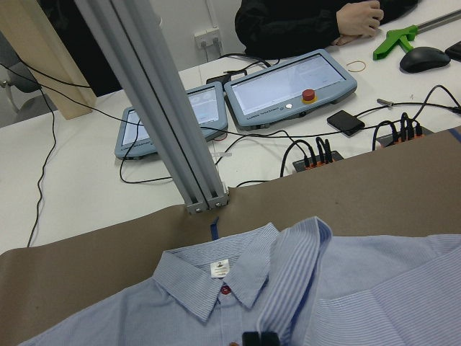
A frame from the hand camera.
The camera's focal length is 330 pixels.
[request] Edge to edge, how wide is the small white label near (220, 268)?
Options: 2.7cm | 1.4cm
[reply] 2.7cm
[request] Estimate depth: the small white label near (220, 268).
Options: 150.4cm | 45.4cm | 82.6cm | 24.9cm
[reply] 45.4cm
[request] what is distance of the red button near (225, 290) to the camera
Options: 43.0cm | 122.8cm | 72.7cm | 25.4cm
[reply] 43.0cm
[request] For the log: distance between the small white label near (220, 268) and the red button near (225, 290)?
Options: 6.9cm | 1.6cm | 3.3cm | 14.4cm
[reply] 3.3cm
